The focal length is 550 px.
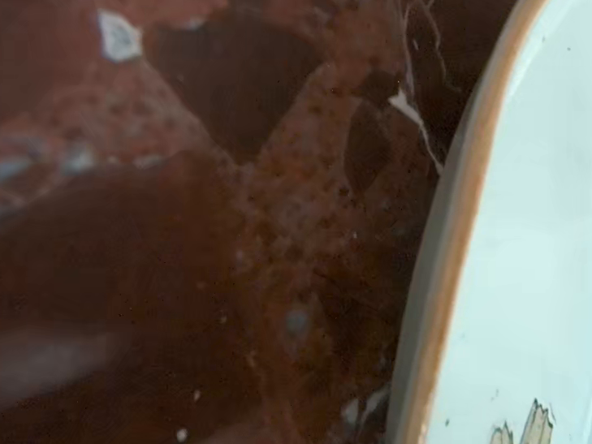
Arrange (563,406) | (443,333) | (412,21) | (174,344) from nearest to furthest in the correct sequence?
(443,333), (174,344), (412,21), (563,406)

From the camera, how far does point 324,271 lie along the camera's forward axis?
0.385 feet

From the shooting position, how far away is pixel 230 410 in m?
0.109

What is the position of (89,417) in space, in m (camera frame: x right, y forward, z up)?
(-0.029, 0.093, -0.027)

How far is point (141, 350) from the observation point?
96mm

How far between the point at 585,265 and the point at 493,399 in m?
0.062

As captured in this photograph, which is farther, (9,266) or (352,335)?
(352,335)

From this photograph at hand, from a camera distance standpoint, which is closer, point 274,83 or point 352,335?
point 274,83

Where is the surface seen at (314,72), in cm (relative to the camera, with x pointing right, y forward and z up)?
(0.4, 10.6, 2.7)

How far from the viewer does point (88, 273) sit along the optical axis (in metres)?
0.088

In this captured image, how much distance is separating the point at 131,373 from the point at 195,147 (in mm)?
35

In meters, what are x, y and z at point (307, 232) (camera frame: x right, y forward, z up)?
(0.003, 0.112, -0.002)

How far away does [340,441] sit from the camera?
0.130 metres

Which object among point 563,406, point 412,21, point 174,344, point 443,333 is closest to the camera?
point 443,333

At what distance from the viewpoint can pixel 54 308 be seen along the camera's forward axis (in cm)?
8.7

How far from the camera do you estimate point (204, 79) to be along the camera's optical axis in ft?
0.305

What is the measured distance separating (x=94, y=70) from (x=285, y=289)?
5.0 cm

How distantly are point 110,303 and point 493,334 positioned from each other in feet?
0.294

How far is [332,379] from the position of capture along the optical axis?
12.5cm

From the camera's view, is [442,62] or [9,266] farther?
[442,62]

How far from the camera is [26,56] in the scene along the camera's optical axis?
0.256 feet

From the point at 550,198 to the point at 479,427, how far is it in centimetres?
6.1
